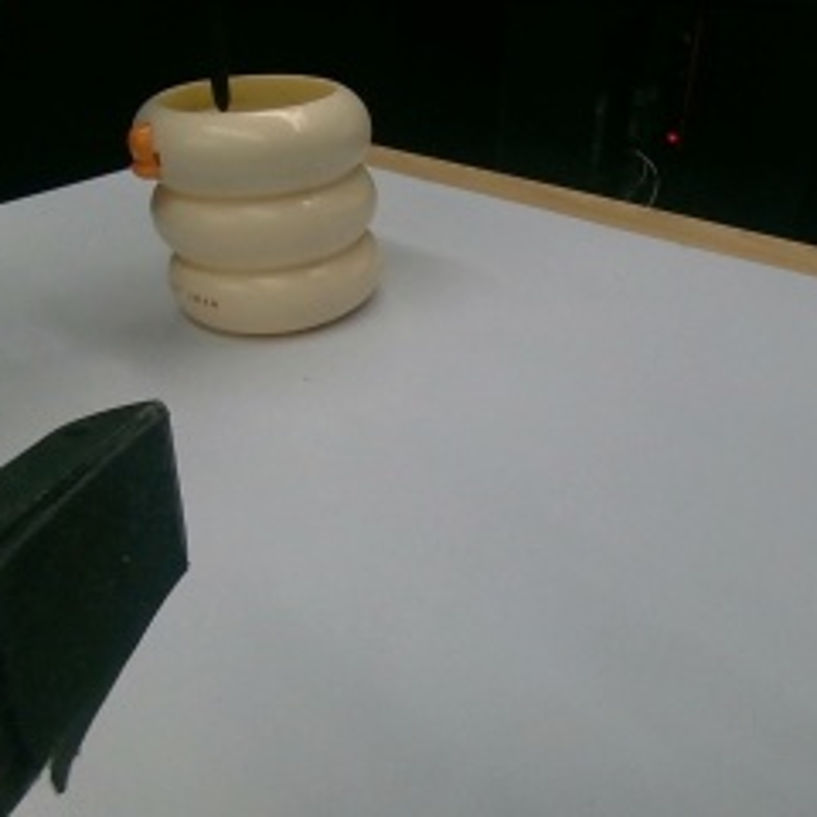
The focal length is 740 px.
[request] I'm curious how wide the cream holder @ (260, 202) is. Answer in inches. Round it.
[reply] 4
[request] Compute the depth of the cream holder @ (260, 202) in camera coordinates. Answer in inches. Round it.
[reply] 12
